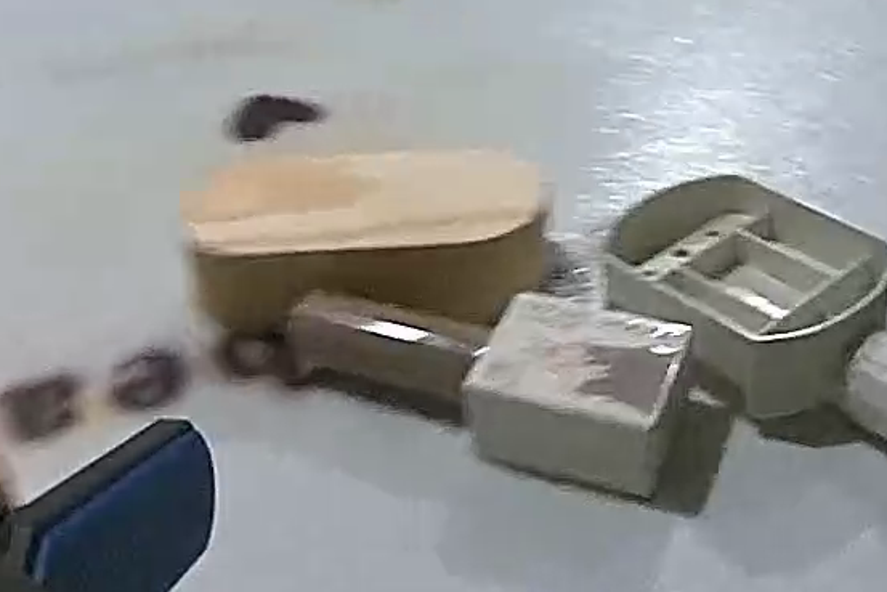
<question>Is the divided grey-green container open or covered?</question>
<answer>It is open at the top, with its inner dividers showing.</answer>
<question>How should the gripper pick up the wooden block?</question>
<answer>Close the jaws across its narrower width, gripping the flat sides firmly, and lift it straight up.</answer>
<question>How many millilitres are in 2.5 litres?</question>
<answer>2,500 millilitres</answer>
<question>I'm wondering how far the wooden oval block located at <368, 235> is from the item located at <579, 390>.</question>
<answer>roughly 6.6 cm</answer>
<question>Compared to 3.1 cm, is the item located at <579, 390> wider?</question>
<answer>yes</answer>
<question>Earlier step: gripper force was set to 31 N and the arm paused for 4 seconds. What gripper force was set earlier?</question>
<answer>The gripper force was set to 31 N.</answer>
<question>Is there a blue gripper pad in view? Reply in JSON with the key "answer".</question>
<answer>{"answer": "yes"}</answer>
